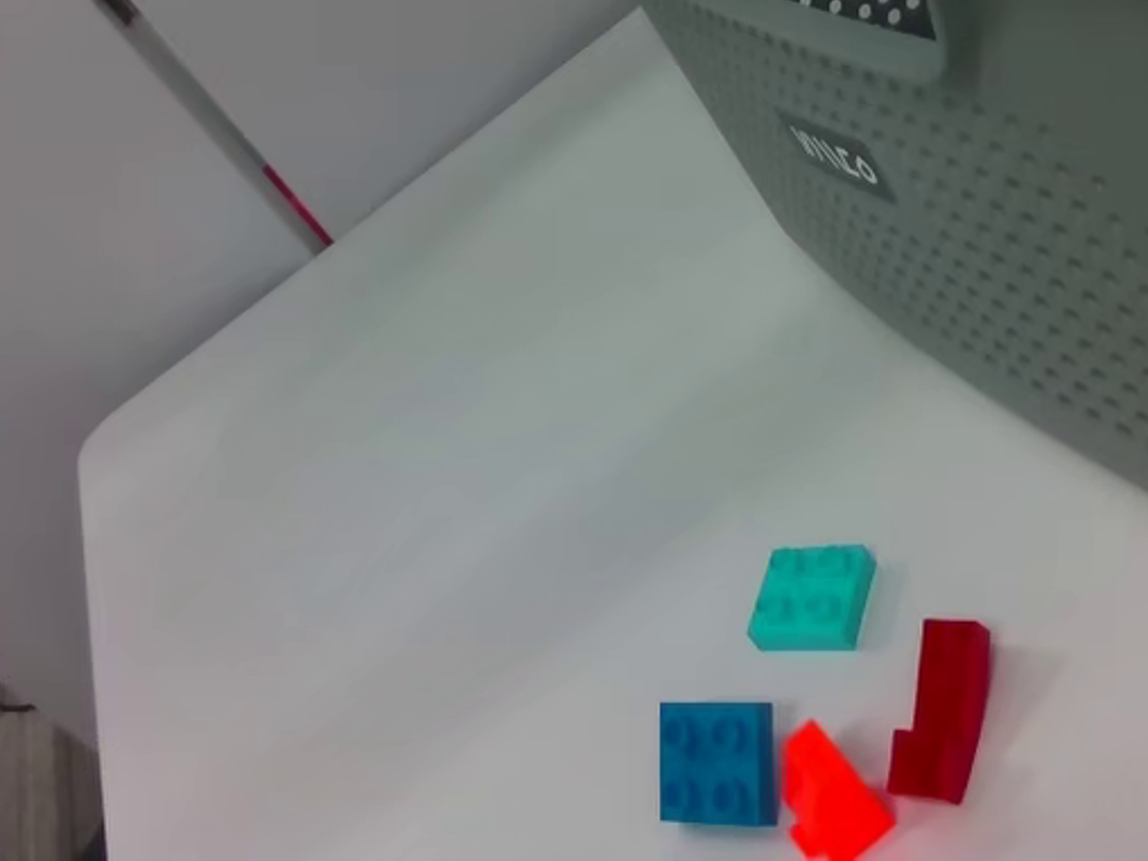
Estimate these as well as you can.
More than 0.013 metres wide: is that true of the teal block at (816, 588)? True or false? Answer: true
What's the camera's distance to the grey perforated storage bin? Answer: It's roughly 0.283 metres from the lens.
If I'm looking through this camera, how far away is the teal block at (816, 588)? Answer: 0.397 metres, roughly.
